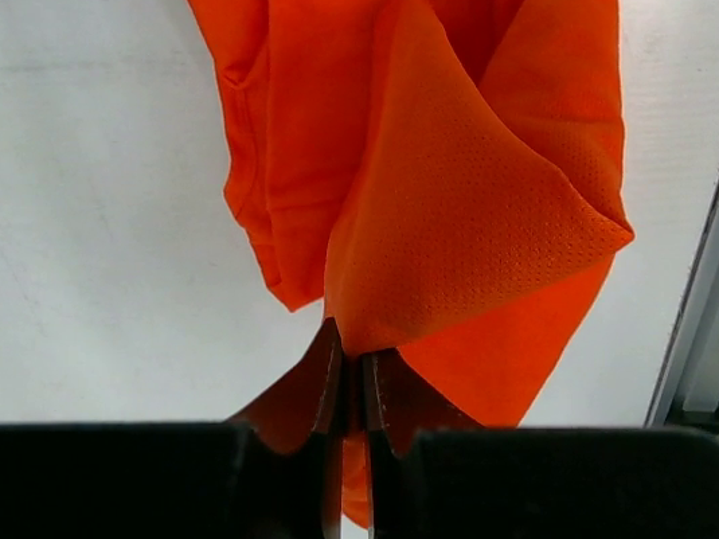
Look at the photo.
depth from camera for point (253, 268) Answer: 13.5 inches
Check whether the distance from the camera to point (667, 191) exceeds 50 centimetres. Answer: no
